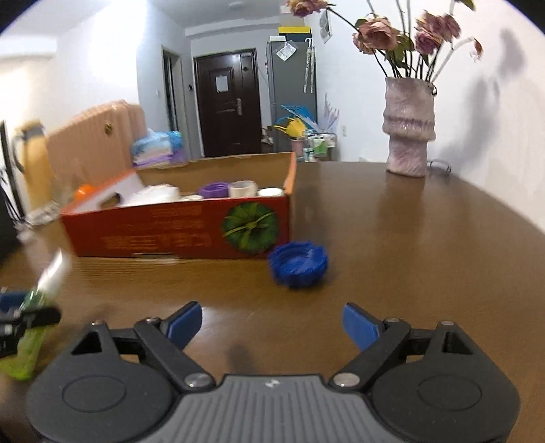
**How far into the scene is the purple lid at pixel (214, 189), counting from the camera? Report lengths in millimeters. Tell me briefly.**
The depth of the purple lid at pixel (214, 189) is 436 mm.

**Please determine whether the point at (407, 273) is closer to the camera than the point at (156, 128). Answer yes or no.**
Yes.

**How far is the blue cap at pixel (299, 262) from me, looking through this camera? Report lengths in millimeters. Tell me briefly.**
The z-distance from the camera to the blue cap at pixel (299, 262) is 244 mm.

**Would you say the point at (228, 86) is behind the point at (350, 214), depth-wise, from the camera's view? Answer yes or no.**
Yes.

**Depth reading at the point at (371, 225)? Report lengths in millimeters. Tell me briefly.**
From where the picture was taken, the point at (371, 225) is about 328 mm away.

**Taking depth into account, what's the distance between the point at (153, 243) and the purple lid at pixel (214, 189)? Report lengths in millimeters. Tell me briefly.**
Going straight from the point at (153, 243) to the purple lid at pixel (214, 189) covers 194 mm.

